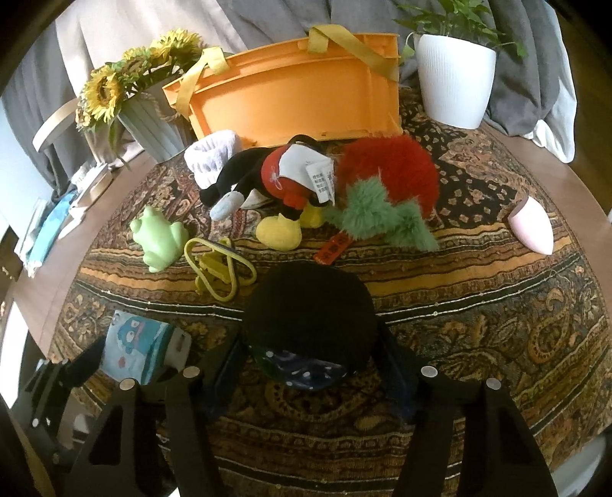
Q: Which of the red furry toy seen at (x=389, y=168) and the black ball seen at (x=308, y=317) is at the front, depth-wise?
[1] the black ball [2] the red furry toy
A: [1] the black ball
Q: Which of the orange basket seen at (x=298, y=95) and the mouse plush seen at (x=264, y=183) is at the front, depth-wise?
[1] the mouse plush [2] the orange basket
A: [1] the mouse plush
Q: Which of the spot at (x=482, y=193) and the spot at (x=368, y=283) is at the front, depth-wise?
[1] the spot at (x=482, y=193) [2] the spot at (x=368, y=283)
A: [2] the spot at (x=368, y=283)
